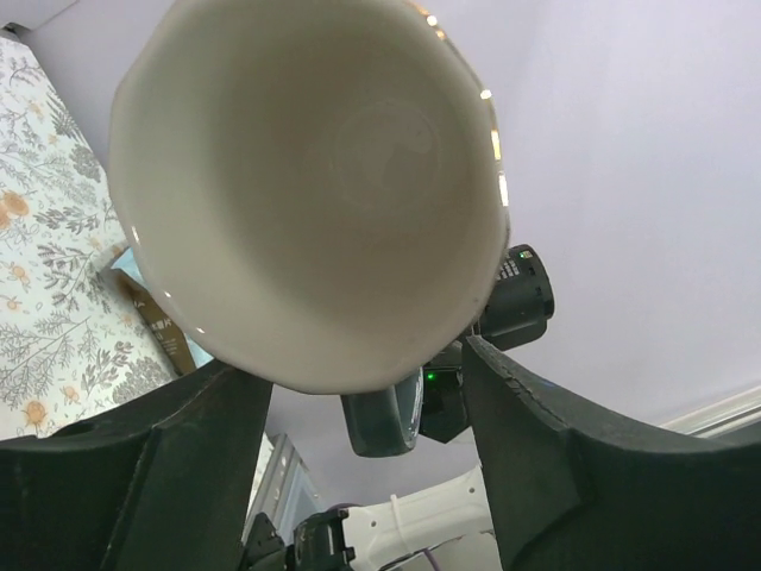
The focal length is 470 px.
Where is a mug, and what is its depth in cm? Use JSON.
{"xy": [309, 179], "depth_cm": 12.1}
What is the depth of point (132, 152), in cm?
8.6
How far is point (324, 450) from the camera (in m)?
0.866
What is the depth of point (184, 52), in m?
0.083
